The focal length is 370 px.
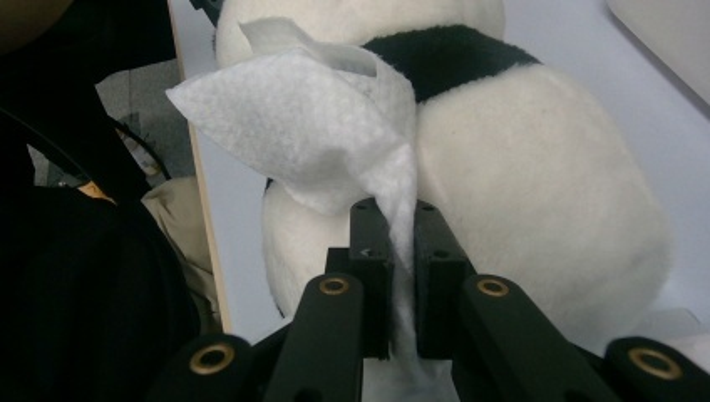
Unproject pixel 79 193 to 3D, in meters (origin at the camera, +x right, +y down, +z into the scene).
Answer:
(-0.279, -0.008, 0.367)

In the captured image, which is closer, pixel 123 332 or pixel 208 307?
pixel 123 332

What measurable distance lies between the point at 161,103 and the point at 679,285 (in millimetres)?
1613

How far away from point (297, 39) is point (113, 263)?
29.0 cm

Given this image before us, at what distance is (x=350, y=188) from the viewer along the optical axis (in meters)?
0.112

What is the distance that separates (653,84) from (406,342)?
27.1cm

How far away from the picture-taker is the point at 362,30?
151 millimetres

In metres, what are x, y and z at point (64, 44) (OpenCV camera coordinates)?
(-0.281, -0.152, 0.350)

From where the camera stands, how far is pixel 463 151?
0.133m

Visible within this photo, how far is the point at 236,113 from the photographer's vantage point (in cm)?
10.3

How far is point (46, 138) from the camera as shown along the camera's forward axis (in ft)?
1.474

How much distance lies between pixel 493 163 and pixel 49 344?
30.4 cm

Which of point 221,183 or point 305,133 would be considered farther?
point 221,183

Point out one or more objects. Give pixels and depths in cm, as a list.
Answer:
- white wipe [330,133]: 9.5 cm

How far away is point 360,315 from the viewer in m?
0.062

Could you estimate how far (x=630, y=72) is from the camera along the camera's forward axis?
252 millimetres

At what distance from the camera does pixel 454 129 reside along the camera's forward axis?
5.04 inches
